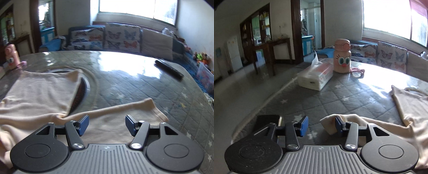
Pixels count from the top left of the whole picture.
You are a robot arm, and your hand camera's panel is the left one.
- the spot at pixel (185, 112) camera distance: 22.6 centimeters.
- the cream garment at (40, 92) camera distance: 25.8 centimeters.
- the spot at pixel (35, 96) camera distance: 24.3 centimeters.
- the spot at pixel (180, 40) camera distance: 158.5 centimeters.
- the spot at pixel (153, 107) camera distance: 22.8 centimeters.
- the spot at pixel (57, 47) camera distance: 137.3 centimeters.
